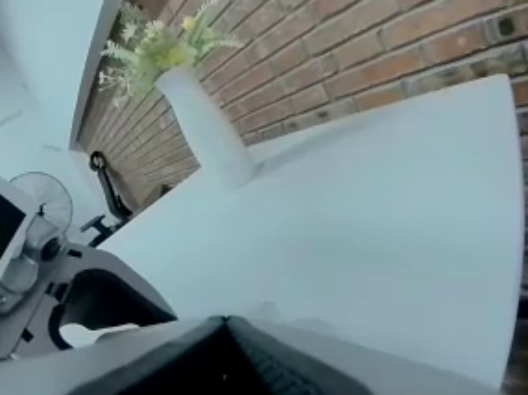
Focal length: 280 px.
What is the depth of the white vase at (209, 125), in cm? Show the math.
Physical span ≈ 7.8 cm
Edges: (187, 140), (224, 116)
Span in pixels = √((224 − 187)² + (140 − 116)²) = 44 px
Depth = focal length × physical span / span in pixels = 280 × 7.8 / 44 = 49.6 cm
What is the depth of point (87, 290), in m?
0.205
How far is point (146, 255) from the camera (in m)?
0.432
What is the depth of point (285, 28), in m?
0.621
